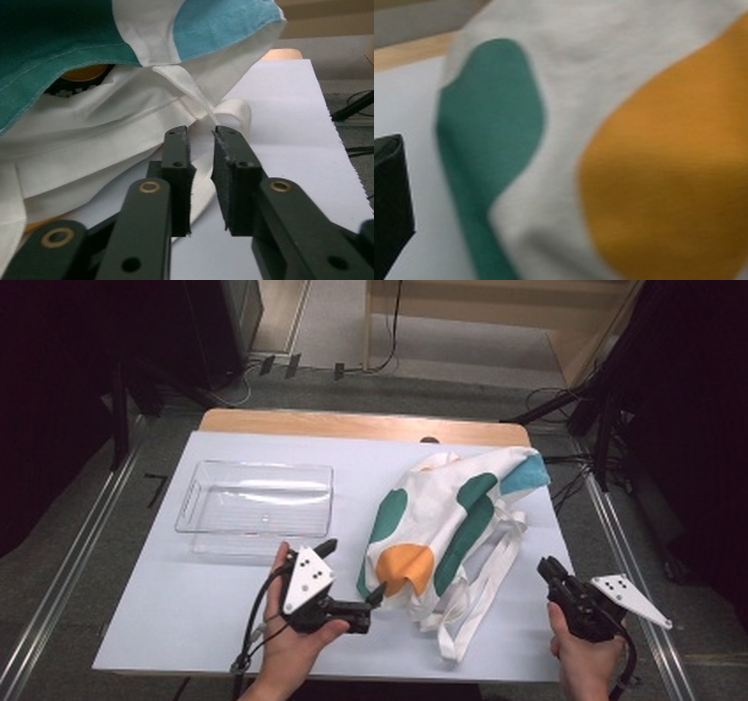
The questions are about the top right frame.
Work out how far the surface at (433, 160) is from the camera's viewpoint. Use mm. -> 337
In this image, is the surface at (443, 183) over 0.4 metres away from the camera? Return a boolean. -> false
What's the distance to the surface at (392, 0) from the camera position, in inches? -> 61.2
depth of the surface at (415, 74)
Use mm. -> 446
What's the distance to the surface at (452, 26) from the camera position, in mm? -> 2273
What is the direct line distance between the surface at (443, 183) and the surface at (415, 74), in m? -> 0.176
